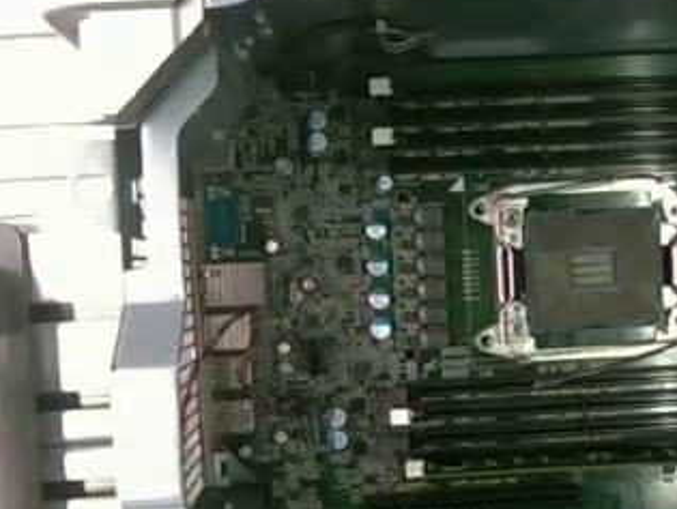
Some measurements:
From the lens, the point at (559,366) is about 356 mm away.
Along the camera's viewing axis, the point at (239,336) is 331 mm out.
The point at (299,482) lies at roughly 357 mm from the camera.
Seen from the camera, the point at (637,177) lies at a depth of 355 mm.
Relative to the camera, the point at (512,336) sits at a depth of 353 mm.
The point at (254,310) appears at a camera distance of 332 mm.
